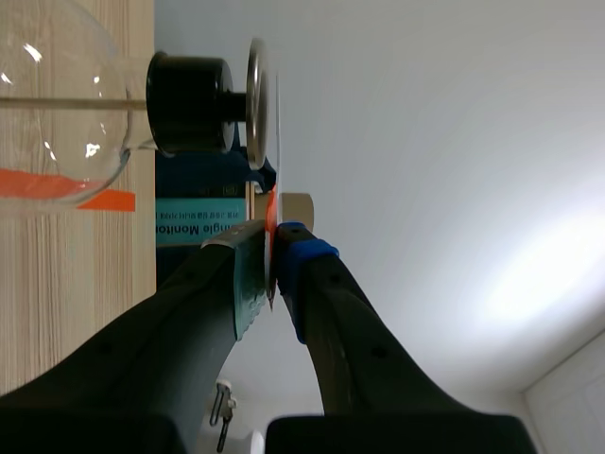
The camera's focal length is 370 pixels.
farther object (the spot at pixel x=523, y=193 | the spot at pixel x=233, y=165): spot at pixel x=523, y=193
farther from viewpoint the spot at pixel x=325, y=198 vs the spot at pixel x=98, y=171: spot at pixel x=325, y=198
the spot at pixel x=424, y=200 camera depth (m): 1.123
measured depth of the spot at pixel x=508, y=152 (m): 0.998
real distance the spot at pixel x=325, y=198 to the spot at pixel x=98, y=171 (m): 0.975
